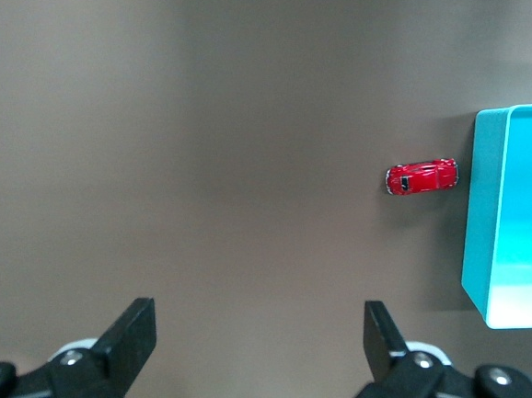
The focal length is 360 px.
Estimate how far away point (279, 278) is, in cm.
54.8
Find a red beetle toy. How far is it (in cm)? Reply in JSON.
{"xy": [422, 176], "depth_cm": 48.3}
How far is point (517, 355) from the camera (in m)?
0.571
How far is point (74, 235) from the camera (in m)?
0.530
